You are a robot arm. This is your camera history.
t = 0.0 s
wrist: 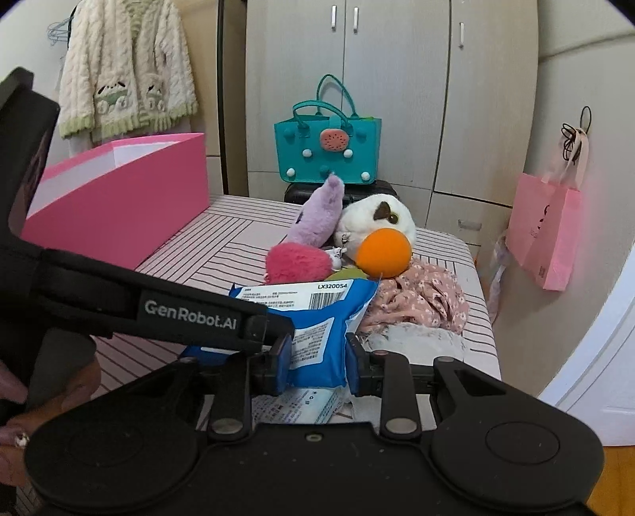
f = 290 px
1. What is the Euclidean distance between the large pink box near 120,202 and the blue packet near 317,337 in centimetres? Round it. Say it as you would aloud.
Twenty-three centimetres.
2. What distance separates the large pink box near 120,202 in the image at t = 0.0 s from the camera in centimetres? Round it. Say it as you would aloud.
Twenty-three centimetres.
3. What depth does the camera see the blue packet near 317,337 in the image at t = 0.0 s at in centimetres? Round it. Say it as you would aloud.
Fourteen centimetres.
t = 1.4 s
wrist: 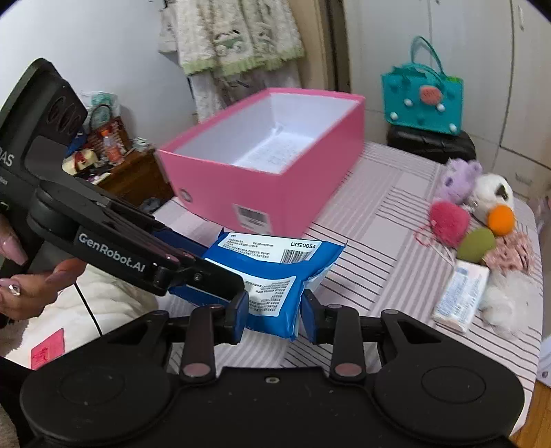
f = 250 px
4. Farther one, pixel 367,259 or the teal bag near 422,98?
The teal bag near 422,98.
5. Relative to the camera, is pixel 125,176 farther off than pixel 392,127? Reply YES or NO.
YES.
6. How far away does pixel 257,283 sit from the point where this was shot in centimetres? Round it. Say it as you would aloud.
Sixteen centimetres.
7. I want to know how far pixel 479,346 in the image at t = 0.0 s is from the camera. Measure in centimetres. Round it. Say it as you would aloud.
Twenty-one centimetres.
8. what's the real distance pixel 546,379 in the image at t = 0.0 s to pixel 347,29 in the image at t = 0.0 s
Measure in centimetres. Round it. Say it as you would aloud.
One hundred twenty centimetres.
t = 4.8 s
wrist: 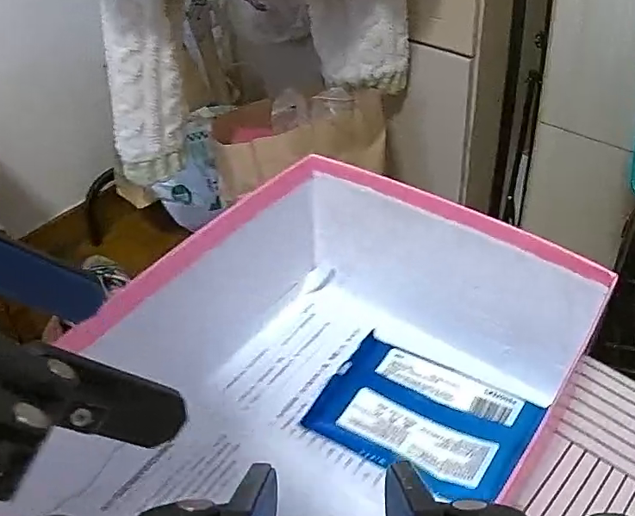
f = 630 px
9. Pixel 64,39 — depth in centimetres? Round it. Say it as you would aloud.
One hundred thirty-six centimetres.
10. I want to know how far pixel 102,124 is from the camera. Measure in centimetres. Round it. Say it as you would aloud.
One hundred fifty-five centimetres.
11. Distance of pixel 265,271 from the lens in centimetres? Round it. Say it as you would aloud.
Forty-one centimetres.
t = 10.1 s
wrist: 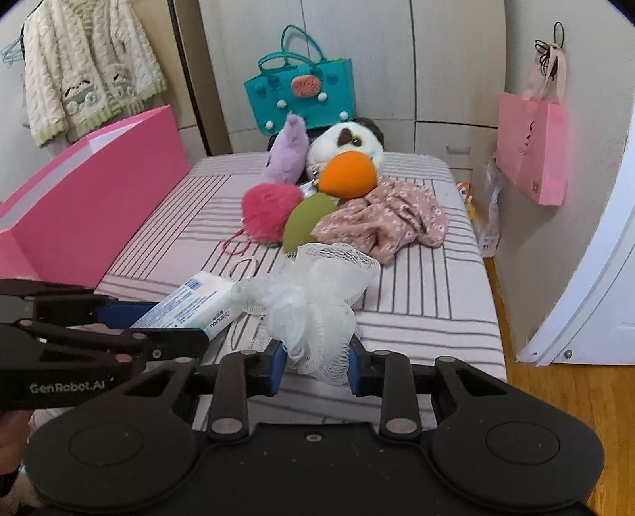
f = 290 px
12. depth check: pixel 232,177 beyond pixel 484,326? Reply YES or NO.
YES.
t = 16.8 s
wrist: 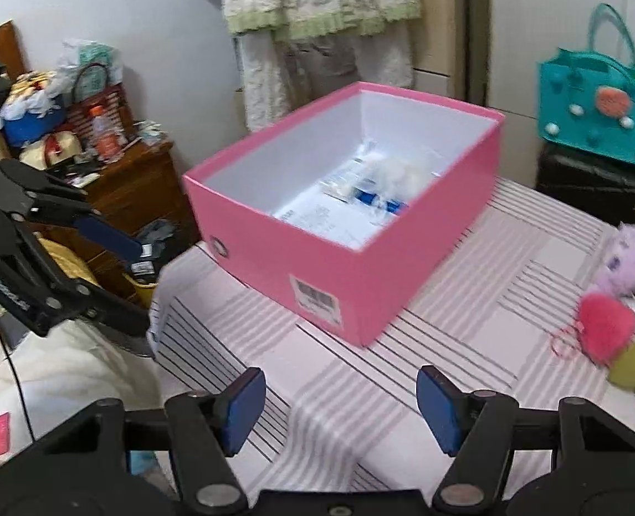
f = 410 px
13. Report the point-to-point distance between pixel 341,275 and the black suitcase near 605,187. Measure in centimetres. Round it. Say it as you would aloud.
Eighty centimetres.
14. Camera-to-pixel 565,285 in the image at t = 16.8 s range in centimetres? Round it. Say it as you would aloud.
Thirty-six centimetres.
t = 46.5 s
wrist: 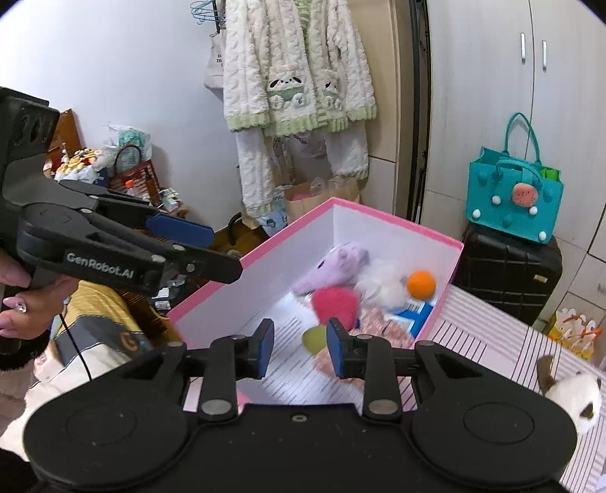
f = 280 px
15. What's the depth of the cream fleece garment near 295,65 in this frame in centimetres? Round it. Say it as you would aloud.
Seventy-three centimetres.
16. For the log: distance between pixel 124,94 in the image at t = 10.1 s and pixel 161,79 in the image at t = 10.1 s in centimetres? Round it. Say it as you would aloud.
Sixteen centimetres.
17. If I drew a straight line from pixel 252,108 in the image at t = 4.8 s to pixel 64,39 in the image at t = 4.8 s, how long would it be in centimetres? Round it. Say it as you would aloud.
Fifty-two centimetres.
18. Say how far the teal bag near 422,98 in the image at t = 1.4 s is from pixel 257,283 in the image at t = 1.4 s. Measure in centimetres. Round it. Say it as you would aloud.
Eighty-eight centimetres.
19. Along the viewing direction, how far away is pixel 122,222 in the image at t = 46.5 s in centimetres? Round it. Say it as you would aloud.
Nineteen centimetres.
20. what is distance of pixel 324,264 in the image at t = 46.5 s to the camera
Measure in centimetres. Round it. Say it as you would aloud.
Thirty-five centimetres.
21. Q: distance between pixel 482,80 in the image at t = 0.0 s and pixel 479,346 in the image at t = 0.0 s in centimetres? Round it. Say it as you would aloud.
Ninety-seven centimetres.
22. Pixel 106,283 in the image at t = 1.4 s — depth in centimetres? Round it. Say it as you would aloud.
Sixty-four centimetres.
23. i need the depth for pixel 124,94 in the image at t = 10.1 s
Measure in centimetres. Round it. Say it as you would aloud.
Seventy-eight centimetres.
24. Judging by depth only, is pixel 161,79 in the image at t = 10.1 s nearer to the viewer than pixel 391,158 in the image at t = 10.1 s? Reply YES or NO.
NO.
